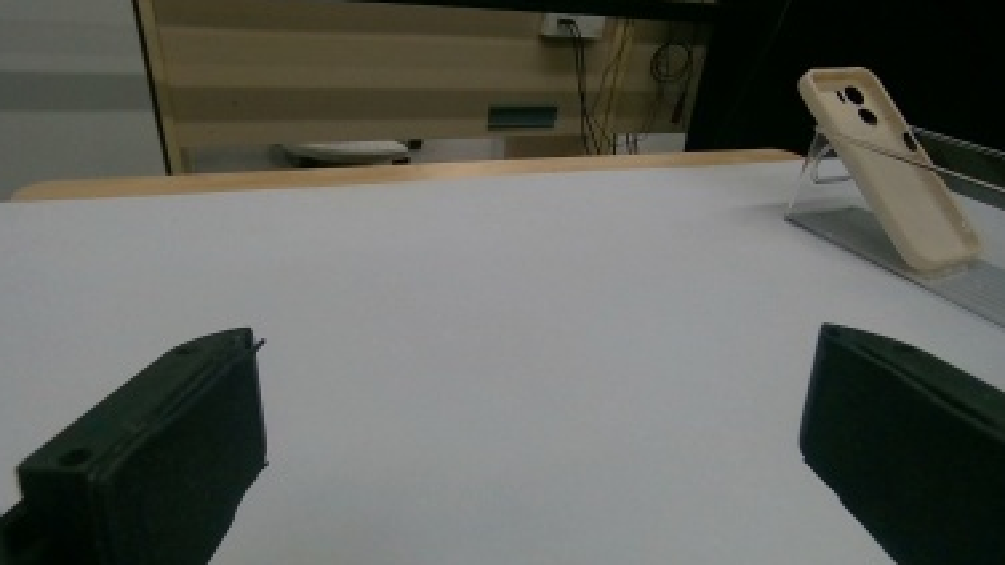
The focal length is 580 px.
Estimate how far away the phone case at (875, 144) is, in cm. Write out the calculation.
Actual size ≈ 17.3 cm
Opposite edges: (829, 71), (951, 265)
Size in the image = sqrt((951 - 829)^2 + (265 - 71)^2) = 229 px
Depth = focal length * actual size / size in the image = 580 * 17.3 / 229 = 43.8 cm
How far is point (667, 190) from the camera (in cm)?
49.4
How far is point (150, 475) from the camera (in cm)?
6.3
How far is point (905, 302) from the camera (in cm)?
35.8
